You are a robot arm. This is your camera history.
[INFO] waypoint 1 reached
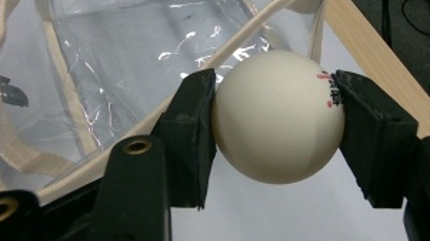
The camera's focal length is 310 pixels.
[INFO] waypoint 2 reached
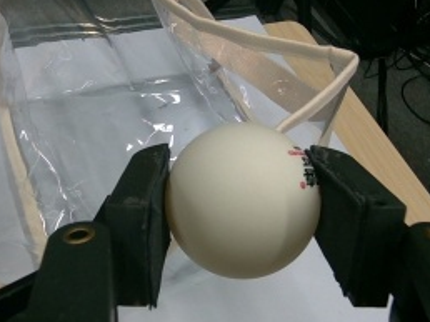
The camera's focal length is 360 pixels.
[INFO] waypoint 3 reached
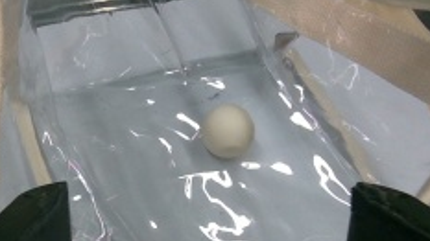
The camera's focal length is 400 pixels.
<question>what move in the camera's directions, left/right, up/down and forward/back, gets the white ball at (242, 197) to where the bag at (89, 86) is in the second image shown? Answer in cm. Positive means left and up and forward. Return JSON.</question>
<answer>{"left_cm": 13.5, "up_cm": 8.1, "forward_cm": 30.2}</answer>
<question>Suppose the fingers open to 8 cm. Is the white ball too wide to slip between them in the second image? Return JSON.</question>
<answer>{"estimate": false}</answer>
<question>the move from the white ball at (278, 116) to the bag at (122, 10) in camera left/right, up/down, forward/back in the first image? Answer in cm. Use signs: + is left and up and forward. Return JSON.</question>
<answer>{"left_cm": 16.4, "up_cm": 9.1, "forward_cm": 29.9}</answer>
